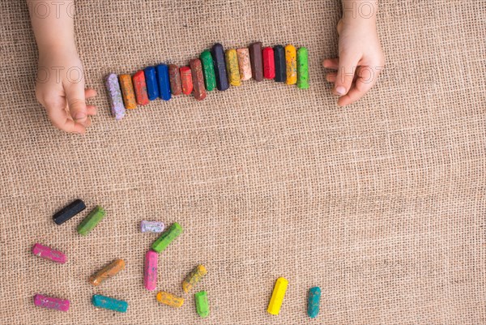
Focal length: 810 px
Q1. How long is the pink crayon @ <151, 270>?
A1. 40 mm

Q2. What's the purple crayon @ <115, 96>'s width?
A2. 11 mm

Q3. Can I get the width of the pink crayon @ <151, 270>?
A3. 12 mm

